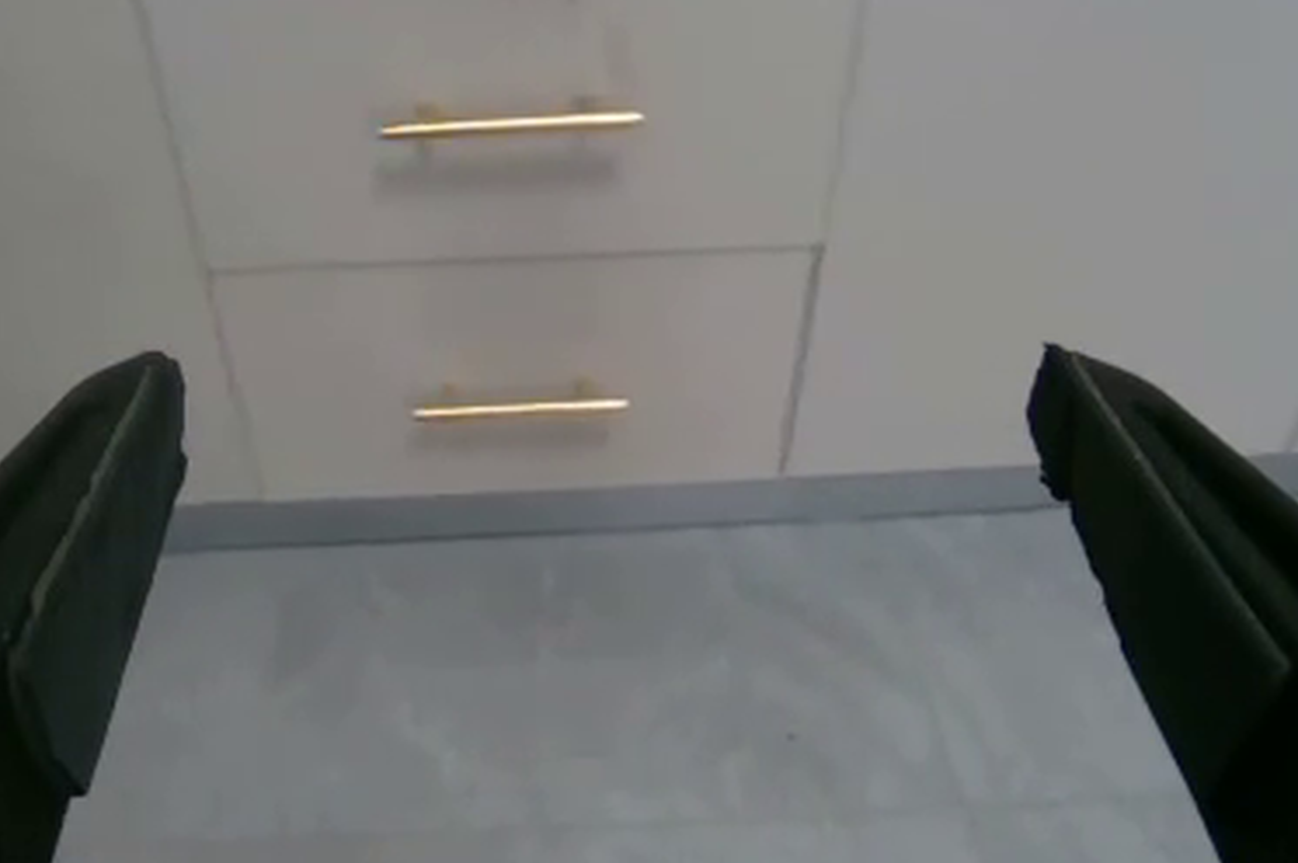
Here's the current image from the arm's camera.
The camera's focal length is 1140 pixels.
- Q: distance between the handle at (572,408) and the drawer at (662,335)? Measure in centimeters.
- Around 8.0 cm, point to point.
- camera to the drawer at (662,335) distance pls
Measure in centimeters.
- Depth: 77.0 cm.
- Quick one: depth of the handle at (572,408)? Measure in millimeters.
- Its depth is about 786 mm.
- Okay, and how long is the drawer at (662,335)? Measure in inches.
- Around 15.1 in long.
